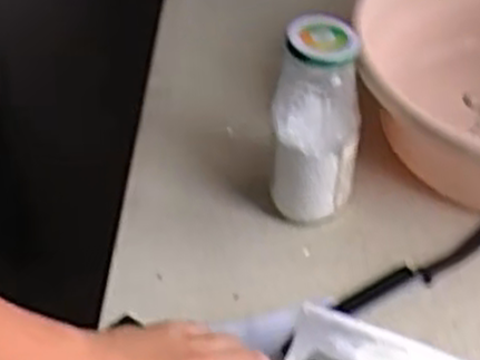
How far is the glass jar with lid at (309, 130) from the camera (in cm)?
63.2
